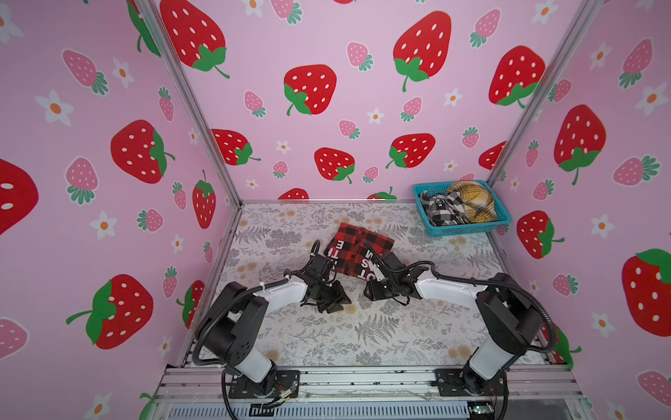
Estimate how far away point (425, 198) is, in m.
1.147
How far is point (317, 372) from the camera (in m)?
0.787
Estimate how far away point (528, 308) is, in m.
0.488
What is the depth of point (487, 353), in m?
0.574
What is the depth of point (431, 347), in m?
0.823
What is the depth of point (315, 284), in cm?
70.4
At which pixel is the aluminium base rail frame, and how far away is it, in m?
(539, 392), 0.743 m
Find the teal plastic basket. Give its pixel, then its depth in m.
(503, 218), 1.063 m
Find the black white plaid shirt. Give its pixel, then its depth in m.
(447, 209), 1.072 m
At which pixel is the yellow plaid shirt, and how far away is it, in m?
(477, 203), 1.084 m
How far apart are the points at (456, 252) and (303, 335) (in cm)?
68.3
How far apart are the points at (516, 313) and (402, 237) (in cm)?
63.5
